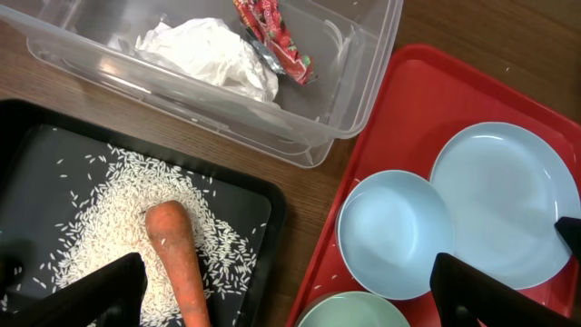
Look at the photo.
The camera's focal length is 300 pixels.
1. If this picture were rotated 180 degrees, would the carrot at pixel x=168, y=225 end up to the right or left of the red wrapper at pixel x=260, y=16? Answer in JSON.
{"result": "right"}
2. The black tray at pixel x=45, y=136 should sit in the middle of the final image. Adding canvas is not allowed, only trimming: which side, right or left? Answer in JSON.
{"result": "right"}
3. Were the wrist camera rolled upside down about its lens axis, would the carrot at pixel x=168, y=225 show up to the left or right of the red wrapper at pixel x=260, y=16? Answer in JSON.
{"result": "right"}
